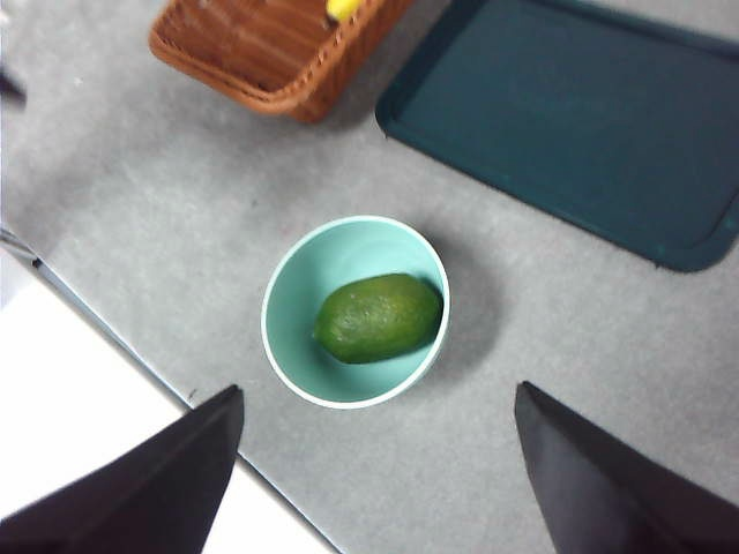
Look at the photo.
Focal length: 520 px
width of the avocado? 54 mm
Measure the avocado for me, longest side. 83 mm
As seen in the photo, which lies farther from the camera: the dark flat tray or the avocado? the dark flat tray
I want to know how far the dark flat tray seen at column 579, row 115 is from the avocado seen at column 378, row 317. 204 mm
